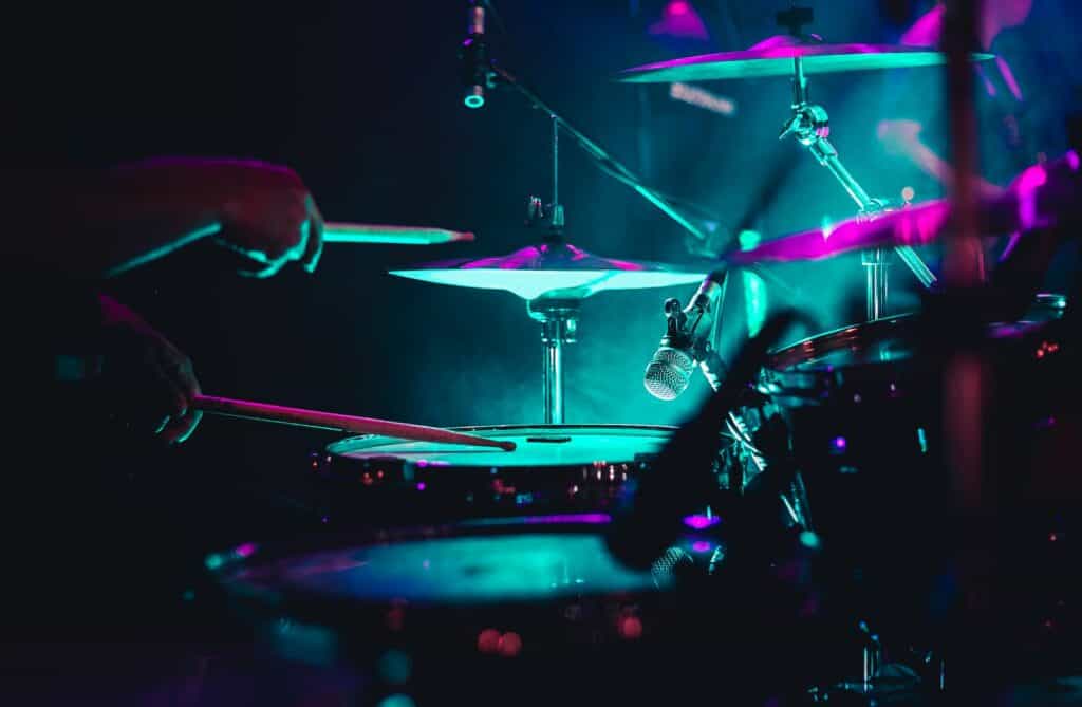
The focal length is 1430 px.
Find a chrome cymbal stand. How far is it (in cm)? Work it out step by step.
Position in the image: (827, 156)
Endpoints: (780, 17), (884, 312)
Size in pixels = sqrt((884 - 780)^2 + (312 - 17)^2) = 313 px
True size ≈ 36.6 cm
Distance = focal length * true size / size in pixels = 1430 * 36.6 / 313 = 167.2 cm
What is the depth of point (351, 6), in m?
2.041
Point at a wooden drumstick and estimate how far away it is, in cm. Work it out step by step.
Position in the image: (338, 422)
Endpoints: (194, 402), (512, 445)
Size in pixels = sqrt((512 - 194)^2 + (445 - 402)^2) = 321 px
True size ≈ 30.8 cm
Distance = focal length * true size / size in pixels = 1430 * 30.8 / 321 = 137.2 cm
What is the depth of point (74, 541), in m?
1.159
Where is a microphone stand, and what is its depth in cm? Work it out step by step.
Position in the image: (627, 173)
Endpoints: (490, 68), (798, 301)
Size in pixels = sqrt((798 - 490)^2 + (301 - 68)^2) = 386 px
True size ≈ 48.2 cm
Distance = focal length * true size / size in pixels = 1430 * 48.2 / 386 = 178.6 cm
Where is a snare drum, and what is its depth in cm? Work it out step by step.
Position in the image: (485, 473)
Endpoints: (325, 486), (657, 453)
Size in pixels = sqrt((657 - 325)^2 + (486 - 453)^2) = 334 px
True size ≈ 32.2 cm
Distance = focal length * true size / size in pixels = 1430 * 32.2 / 334 = 137.9 cm
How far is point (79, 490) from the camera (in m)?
1.183
